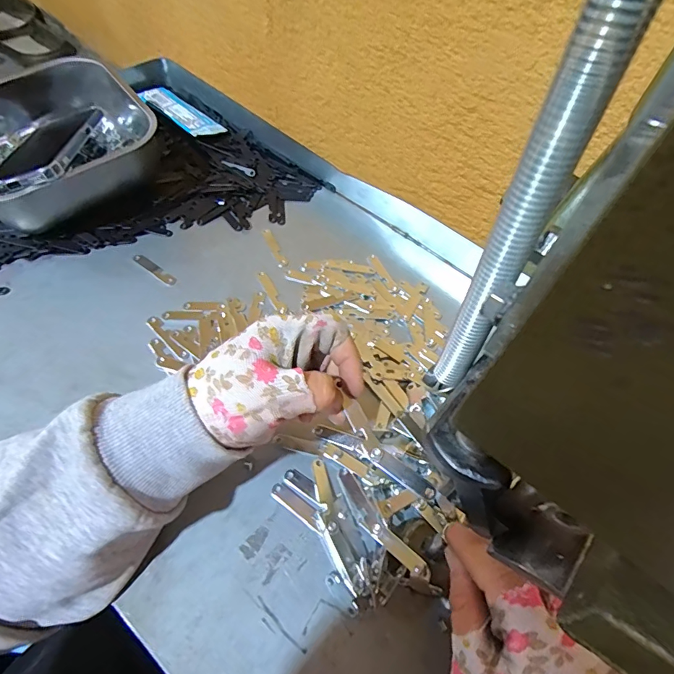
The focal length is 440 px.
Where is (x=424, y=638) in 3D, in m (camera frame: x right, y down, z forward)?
(0.054, 0.186, 0.268)

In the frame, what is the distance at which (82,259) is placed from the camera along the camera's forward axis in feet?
1.359

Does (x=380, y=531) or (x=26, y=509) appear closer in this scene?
(x=26, y=509)

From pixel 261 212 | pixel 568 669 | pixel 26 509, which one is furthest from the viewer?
pixel 261 212

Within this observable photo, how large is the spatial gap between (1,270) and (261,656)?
394mm

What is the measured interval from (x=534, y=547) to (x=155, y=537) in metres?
0.228

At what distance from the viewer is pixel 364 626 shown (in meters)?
0.272

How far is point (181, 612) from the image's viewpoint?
0.268 m

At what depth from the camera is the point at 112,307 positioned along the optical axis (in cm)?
38.2

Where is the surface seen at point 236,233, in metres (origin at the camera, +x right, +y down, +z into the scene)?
(-0.104, -0.107, 0.450)

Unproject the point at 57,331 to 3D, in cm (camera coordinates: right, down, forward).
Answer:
(-23.4, -0.5, 36.3)

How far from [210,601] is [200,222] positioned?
0.345m

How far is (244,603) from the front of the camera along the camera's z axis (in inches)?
10.73

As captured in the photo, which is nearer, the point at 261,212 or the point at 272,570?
the point at 272,570

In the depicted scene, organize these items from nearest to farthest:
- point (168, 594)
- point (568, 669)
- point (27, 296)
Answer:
1. point (568, 669)
2. point (168, 594)
3. point (27, 296)

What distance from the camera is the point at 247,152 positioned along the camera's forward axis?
51.3cm

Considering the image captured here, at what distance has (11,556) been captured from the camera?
222 millimetres

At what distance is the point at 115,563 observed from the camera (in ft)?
0.819

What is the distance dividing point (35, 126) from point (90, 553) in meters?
0.459

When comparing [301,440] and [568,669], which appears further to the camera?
[301,440]

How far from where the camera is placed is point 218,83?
165.0 cm

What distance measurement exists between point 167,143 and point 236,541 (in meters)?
0.426

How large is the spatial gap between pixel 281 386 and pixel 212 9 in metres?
1.717
